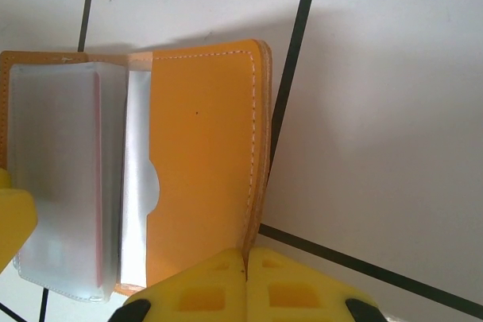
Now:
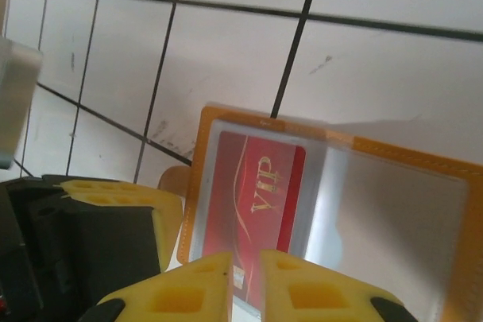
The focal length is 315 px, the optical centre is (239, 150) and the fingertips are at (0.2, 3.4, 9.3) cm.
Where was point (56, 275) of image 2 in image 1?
out of view
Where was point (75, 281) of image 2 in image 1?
out of view
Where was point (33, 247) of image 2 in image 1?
out of view
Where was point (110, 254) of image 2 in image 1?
out of view
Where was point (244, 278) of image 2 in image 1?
[62, 252]
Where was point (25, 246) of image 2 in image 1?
out of view
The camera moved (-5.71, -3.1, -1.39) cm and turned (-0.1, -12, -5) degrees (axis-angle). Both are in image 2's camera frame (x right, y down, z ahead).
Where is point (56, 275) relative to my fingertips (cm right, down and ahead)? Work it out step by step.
Same point in image 1: out of view, so can't triangulate
Estimated depth ≈ 12.6 cm
Right of the camera = (x − centre x) × depth / focal length = (56 − 239) × 12.6 / 315 = -7.3 cm
Down from the camera = (y − centre y) × depth / focal length = (275 − 150) × 12.6 / 315 = 5.0 cm
Offset = (right, down, depth) − fingertips = (-7.3, 5.0, 12.6) − (0.2, 3.4, 9.3) = (-7.5, 1.6, 3.3) cm
Between the fingers? no
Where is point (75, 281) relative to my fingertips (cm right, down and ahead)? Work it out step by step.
Same point in image 1: out of view, so can't triangulate
Estimated depth ≈ 13.2 cm
Right of the camera = (x − centre x) × depth / focal length = (75 − 239) × 13.2 / 315 = -6.9 cm
Down from the camera = (y − centre y) × depth / focal length = (281 − 150) × 13.2 / 315 = 5.5 cm
Offset = (right, down, depth) − fingertips = (-6.9, 5.5, 13.2) − (0.2, 3.4, 9.3) = (-7.1, 2.1, 3.9) cm
Between the fingers? no
